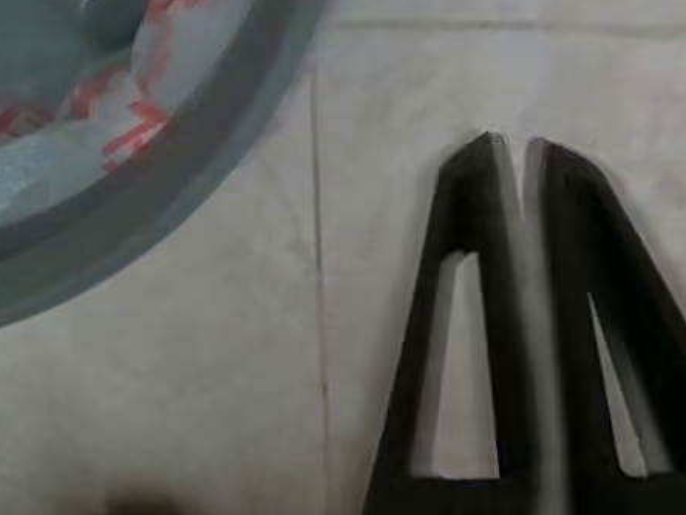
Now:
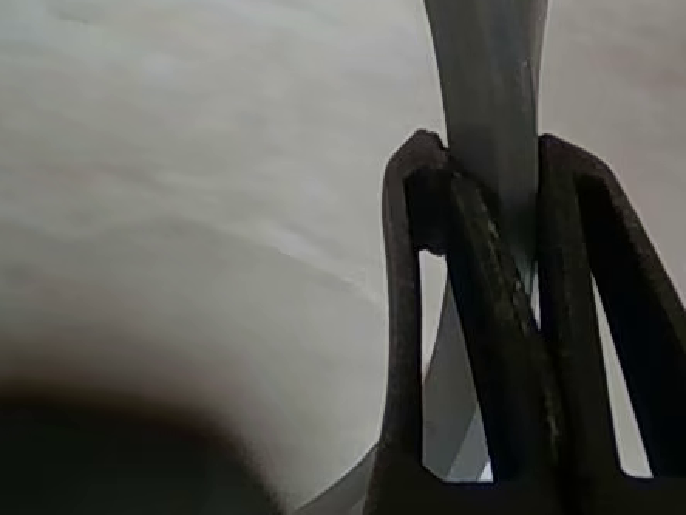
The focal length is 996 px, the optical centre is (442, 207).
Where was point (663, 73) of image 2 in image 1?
out of view
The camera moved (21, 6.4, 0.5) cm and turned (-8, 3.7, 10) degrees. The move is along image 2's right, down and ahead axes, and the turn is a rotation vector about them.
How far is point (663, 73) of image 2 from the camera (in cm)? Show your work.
Same point in image 1: out of view, so can't triangulate
Estimated depth ≈ 63.4 cm
